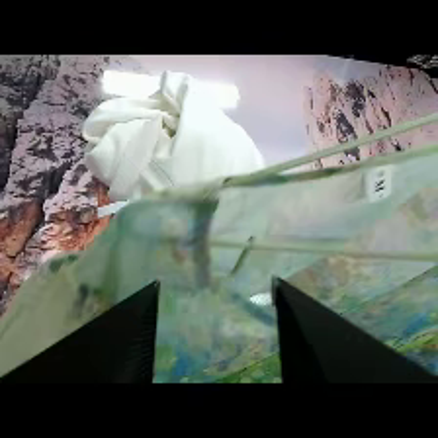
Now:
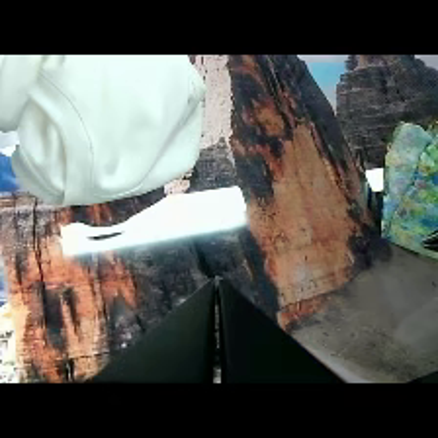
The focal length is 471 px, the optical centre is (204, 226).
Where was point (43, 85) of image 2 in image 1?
[154, 169]
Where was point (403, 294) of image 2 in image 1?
out of view
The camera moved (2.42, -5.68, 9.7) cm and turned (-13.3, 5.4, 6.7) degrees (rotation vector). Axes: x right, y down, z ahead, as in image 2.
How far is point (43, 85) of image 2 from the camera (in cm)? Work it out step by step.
Same point in image 1: (154, 169)
Lens distortion: small
With the camera's turn undone = (154, 169) rotated by (13.3, -5.4, -6.7) degrees = (91, 61)
Parallax in x = 91 - 43 = 48 px
Pixels from centre = 91 - 204 = -113 px
Depth = (focal length * move right - pixels from centre * move ahead) / parallax = (471 * 2.42 - (-113) * 9.7) / 48 = (1139.82 - (-1096.1)) / 48 = 2235.92 / 48 = 46.6 cm
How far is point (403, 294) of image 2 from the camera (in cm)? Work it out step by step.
Same point in image 1: out of view, so can't triangulate
Estimated depth ≈ 59.4 cm
